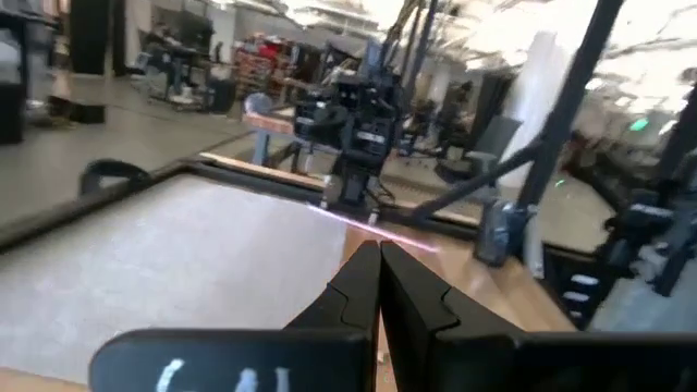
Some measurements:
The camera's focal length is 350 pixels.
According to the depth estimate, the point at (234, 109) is 4.6 meters from the camera.
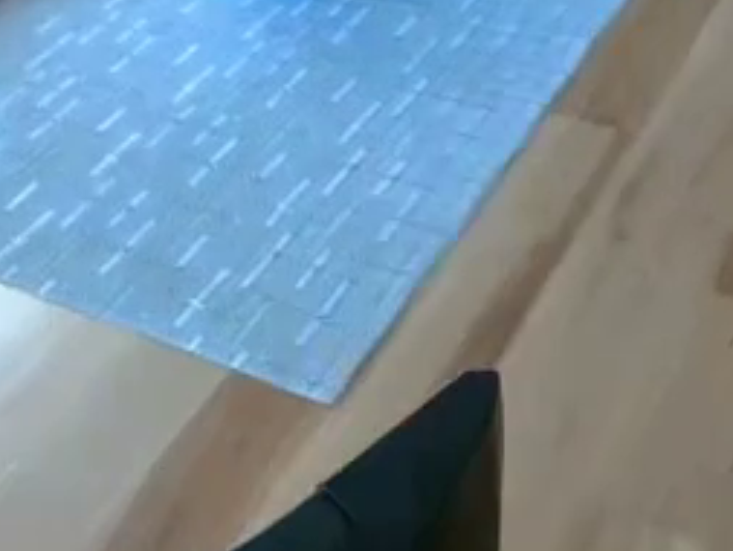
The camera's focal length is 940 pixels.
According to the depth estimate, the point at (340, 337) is 0.3 meters from the camera.
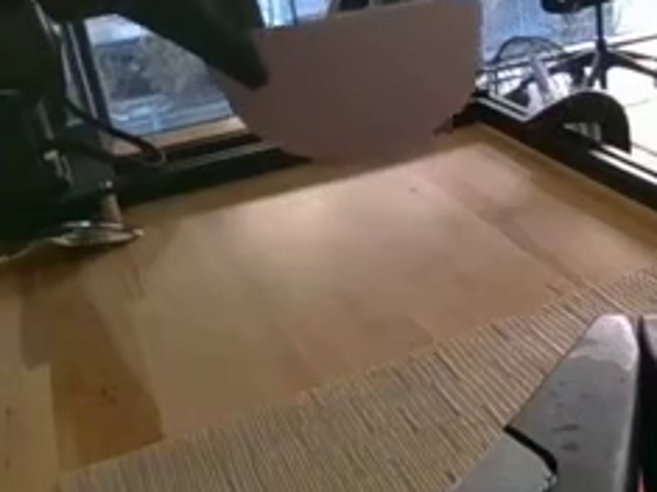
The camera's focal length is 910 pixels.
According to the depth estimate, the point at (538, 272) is 0.5 meters from the camera.
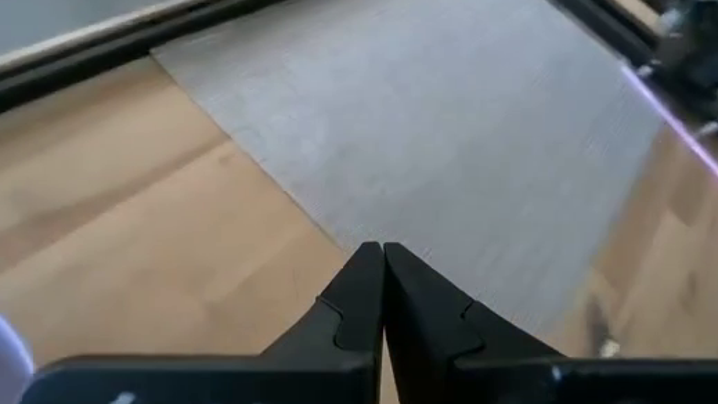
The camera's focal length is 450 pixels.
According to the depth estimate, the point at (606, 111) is 0.5 meters from the camera.
